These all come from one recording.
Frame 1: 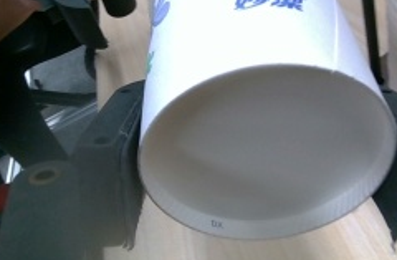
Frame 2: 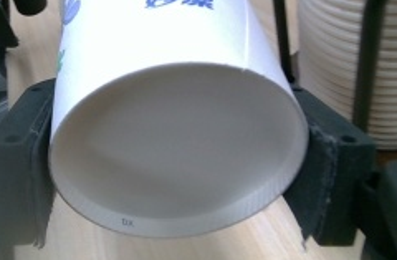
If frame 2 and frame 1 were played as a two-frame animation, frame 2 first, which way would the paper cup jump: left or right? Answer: right
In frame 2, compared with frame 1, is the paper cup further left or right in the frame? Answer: left
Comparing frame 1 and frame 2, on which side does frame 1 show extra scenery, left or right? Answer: left
